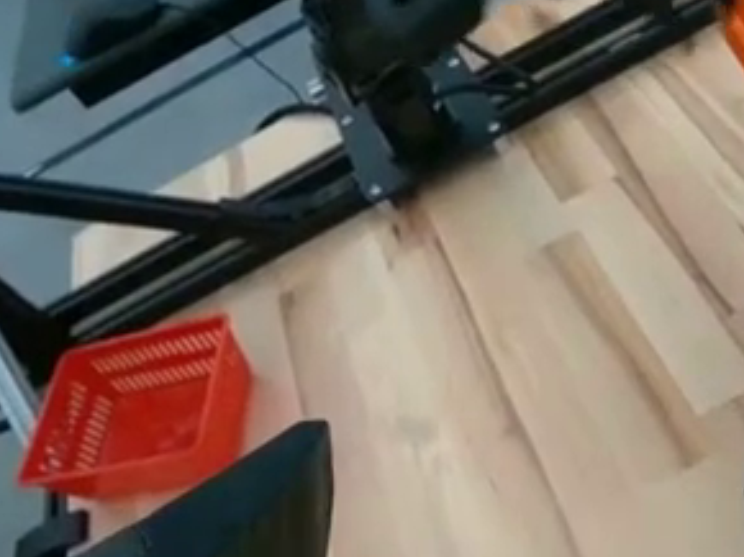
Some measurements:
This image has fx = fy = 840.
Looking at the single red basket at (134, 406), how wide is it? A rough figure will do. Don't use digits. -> six inches
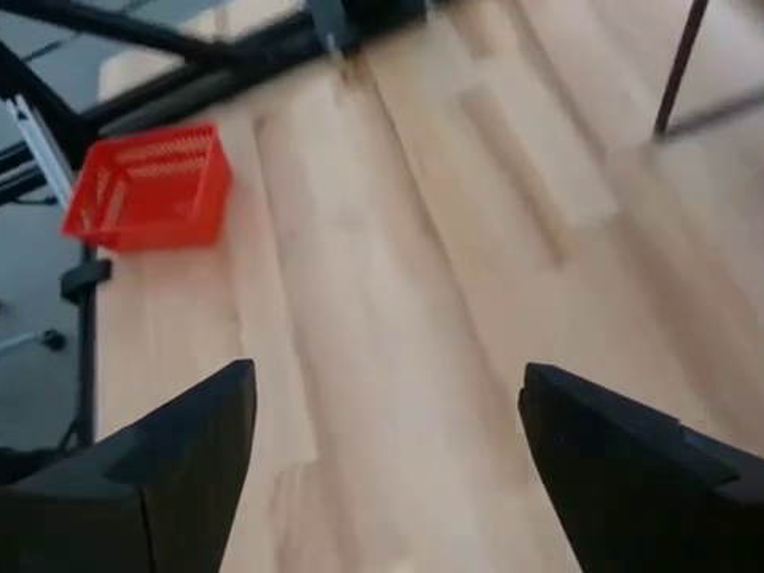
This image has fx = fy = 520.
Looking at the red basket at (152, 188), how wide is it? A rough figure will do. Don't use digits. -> six inches
